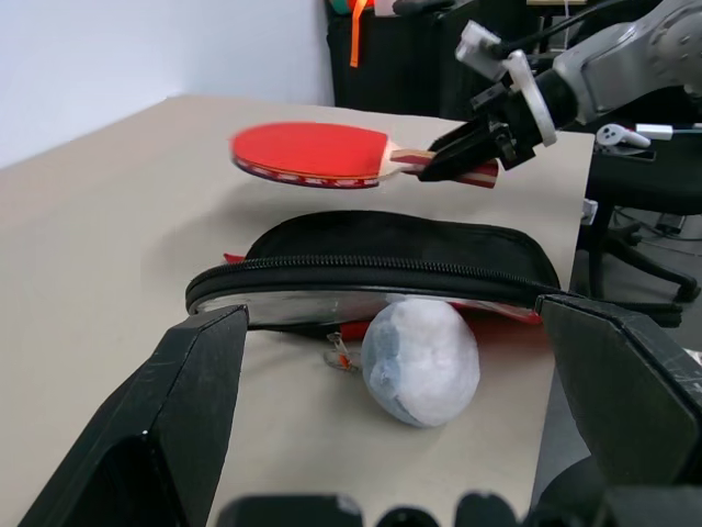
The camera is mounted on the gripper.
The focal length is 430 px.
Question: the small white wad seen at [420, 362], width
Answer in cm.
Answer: 6.8 cm

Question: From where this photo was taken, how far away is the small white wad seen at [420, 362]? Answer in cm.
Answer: 21.1 cm

